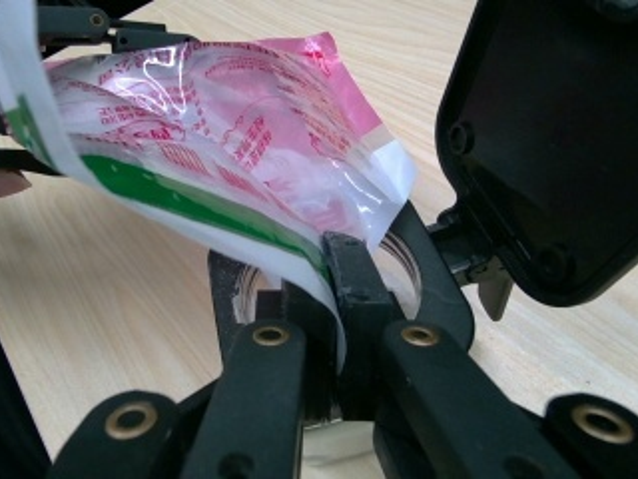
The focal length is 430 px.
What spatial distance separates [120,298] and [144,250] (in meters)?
0.033

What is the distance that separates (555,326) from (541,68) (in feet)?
0.458

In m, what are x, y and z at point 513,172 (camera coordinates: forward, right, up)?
(0.122, 0.052, 0.018)

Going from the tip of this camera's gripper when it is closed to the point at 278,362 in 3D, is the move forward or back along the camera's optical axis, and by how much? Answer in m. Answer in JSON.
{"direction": "back", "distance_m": 0.047}

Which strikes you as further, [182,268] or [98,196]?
[98,196]

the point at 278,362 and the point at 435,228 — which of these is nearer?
the point at 278,362

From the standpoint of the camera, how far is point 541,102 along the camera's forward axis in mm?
108

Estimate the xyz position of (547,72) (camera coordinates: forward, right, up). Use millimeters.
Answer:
(104, 52, 38)

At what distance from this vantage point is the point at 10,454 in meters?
0.269

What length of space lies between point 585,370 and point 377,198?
0.416 ft

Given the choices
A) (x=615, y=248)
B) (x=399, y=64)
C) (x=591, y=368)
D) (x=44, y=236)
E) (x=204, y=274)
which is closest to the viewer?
(x=615, y=248)

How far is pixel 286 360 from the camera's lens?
6.6 centimetres

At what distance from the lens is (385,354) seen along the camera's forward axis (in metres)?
0.072

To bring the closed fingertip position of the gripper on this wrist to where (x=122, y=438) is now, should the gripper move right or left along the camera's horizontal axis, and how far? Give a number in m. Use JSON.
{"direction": "left", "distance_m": 0.024}

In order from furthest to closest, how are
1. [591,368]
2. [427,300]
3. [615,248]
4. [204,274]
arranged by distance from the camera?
[204,274] > [591,368] > [427,300] > [615,248]

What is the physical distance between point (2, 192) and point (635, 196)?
205 millimetres

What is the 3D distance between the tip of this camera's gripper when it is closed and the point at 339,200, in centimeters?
3.1

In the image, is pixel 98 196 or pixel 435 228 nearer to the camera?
pixel 435 228

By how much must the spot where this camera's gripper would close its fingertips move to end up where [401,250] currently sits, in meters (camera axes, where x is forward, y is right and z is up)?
(0.028, 0.027, 0.003)

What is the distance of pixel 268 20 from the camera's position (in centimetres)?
40.3

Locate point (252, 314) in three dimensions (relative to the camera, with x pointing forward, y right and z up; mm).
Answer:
(121, -19, -21)

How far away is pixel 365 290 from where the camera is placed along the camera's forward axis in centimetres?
8.1

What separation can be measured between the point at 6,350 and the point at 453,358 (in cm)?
25.4

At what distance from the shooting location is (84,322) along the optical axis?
0.761 ft

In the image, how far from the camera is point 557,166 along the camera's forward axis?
10.7 cm

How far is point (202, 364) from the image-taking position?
0.211m
